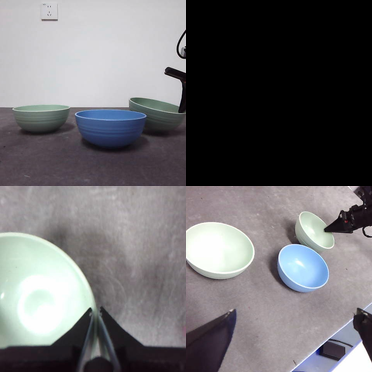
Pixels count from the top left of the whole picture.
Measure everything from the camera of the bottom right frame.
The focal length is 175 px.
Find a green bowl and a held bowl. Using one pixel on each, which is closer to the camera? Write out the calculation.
Green bowl: at (218, 250), depth ≈ 40.8 cm
Held bowl: at (312, 231), depth ≈ 60.0 cm
Depths: 40.8 < 60.0
Closer to the camera: green bowl
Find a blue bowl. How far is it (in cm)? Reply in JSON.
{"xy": [303, 267], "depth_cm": 49.0}
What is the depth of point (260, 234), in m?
0.515
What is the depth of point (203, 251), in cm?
38.8
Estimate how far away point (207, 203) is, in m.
0.493
